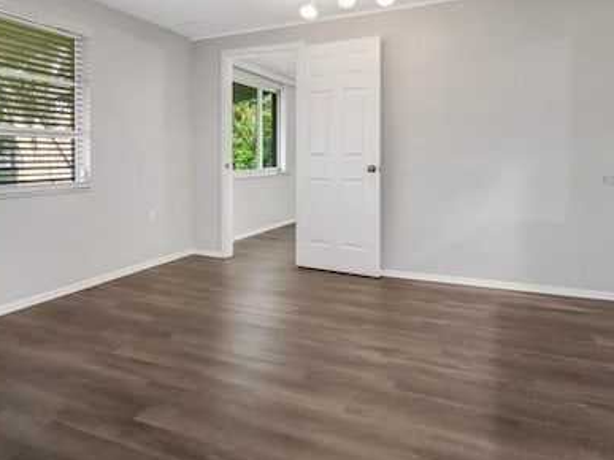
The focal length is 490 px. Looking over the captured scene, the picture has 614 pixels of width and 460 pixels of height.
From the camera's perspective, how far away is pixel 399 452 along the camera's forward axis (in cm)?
193

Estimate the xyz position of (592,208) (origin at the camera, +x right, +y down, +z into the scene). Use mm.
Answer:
(2138, -180, 4081)

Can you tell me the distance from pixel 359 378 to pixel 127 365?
120 cm

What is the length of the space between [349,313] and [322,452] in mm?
1732

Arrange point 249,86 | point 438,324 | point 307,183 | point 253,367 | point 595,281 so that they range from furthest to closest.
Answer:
point 249,86 → point 307,183 → point 595,281 → point 438,324 → point 253,367

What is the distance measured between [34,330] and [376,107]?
3.32 m

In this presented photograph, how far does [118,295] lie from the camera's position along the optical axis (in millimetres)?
3819

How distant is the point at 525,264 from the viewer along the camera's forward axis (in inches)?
170

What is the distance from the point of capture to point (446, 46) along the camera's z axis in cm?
431

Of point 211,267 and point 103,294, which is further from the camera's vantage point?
point 211,267

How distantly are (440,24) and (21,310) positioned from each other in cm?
412

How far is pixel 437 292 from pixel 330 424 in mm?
2340

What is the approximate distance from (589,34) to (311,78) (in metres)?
2.21

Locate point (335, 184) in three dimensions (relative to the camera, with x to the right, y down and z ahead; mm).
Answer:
(253, -442, 4761)

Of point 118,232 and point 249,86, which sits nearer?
point 118,232

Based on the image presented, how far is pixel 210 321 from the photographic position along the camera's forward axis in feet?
10.8

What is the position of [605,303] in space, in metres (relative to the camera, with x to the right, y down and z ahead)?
(2.17, 0.53, 4.04)

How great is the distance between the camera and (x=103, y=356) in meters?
2.64

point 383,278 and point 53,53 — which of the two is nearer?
point 53,53

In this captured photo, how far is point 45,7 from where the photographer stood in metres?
3.40

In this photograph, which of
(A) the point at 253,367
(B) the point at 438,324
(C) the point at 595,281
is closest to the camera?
(A) the point at 253,367

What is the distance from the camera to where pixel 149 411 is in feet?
6.85

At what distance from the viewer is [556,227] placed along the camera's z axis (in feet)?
13.7
